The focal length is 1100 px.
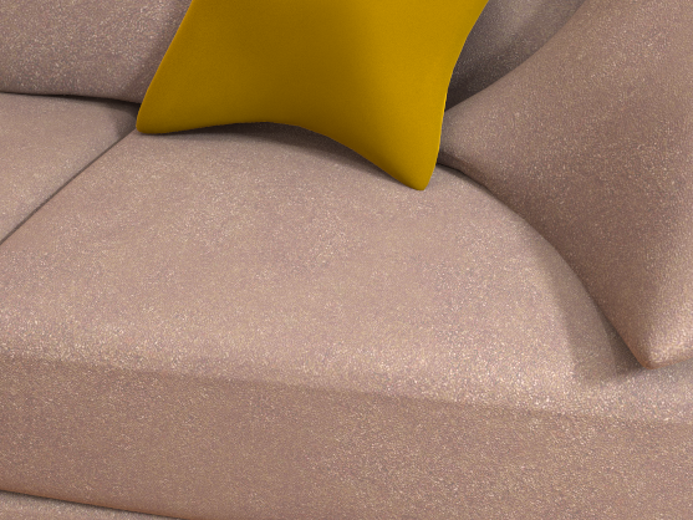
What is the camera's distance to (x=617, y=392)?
1.13 meters

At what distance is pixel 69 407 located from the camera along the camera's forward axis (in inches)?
49.1

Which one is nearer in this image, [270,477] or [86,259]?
[270,477]

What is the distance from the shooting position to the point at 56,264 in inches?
52.4

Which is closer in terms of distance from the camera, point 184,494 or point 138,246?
point 184,494

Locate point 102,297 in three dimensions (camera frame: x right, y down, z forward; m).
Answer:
(-0.27, 0.04, 1.26)

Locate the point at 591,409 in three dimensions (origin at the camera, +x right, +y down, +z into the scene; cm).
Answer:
(25, 15, 113)

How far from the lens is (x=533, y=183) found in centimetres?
137

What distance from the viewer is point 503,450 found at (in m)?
1.17

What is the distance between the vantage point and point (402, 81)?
57.8 inches

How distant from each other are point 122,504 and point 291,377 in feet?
0.92

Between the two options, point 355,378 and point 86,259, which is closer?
point 355,378

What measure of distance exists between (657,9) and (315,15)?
0.46 metres

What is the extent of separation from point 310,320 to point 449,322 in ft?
0.50

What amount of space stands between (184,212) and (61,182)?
271mm

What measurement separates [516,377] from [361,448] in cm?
19

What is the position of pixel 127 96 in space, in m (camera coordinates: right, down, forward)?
(-0.37, -0.27, 1.85)

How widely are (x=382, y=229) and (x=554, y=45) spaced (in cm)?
36

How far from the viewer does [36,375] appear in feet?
4.06

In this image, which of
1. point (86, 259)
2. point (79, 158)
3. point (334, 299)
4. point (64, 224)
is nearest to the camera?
point (334, 299)

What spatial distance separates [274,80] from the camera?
157 centimetres

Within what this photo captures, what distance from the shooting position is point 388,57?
1462mm

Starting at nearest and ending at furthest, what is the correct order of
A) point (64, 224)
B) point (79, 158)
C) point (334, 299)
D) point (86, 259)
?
point (334, 299) → point (86, 259) → point (64, 224) → point (79, 158)
